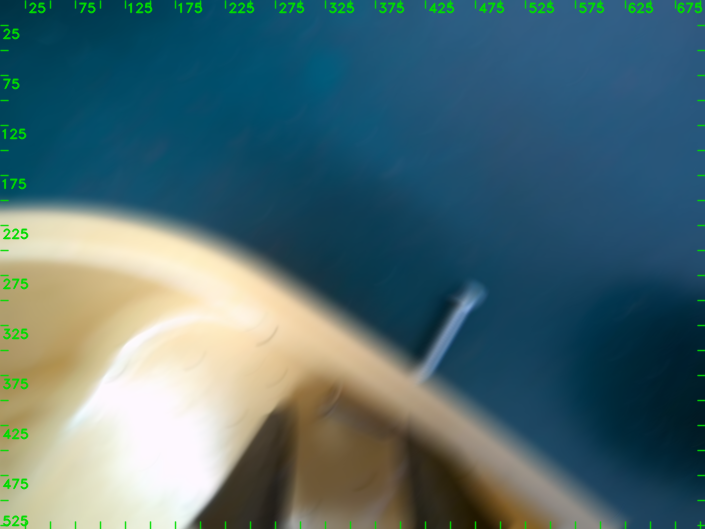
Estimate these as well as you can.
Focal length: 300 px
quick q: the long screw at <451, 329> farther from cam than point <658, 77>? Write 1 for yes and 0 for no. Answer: 0
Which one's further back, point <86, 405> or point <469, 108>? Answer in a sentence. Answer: It would be point <469, 108>.
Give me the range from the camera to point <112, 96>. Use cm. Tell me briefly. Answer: Approximately 9.5 centimetres.
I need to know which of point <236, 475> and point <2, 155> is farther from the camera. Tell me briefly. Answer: Probably point <2, 155>.
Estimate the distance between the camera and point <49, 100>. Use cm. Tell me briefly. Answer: Looks like 9.2 centimetres.
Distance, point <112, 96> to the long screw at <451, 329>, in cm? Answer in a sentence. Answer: My estimate is 14.2 centimetres.
